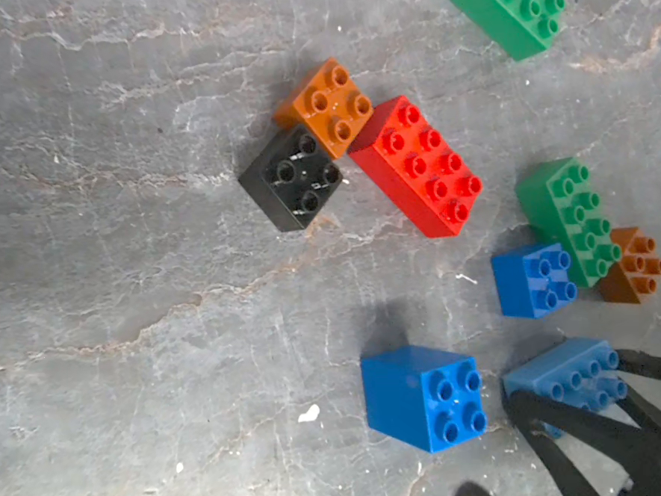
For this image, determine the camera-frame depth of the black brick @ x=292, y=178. 8.2 in
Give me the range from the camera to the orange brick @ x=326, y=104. 8.7 in
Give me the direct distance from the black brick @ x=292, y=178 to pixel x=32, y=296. 4.4 in
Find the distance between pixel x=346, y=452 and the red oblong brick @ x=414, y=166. 5.1 in
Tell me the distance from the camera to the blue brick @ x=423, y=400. 9.0 in
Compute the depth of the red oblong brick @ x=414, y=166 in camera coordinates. 10.1 in
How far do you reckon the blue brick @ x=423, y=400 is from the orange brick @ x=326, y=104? 4.9 in
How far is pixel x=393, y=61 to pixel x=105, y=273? 7.2 in
